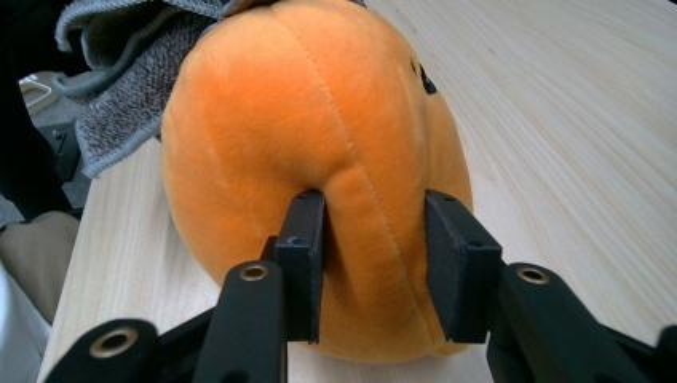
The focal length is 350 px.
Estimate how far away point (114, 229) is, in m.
0.206
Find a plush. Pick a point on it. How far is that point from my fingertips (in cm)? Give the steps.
Where the fingertips would meet: at (365, 211), depth ≈ 11.2 cm
Plush: at (307, 109), depth ≈ 8.4 cm
Ahead = object depth - fingertip depth = 8.4 - 11.2 = -2.8 cm
Right of the fingertips ≈ -1.6 cm
Down from the fingertips ≈ -2.7 cm
Straight-line distance = sqrt(ahead^2 + right^2 + down^2) = sqrt((-2.8)^2 + (-1.6)^2 + (-2.7)^2) = 4.2 cm
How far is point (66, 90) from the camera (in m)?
0.150
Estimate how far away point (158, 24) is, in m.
0.139
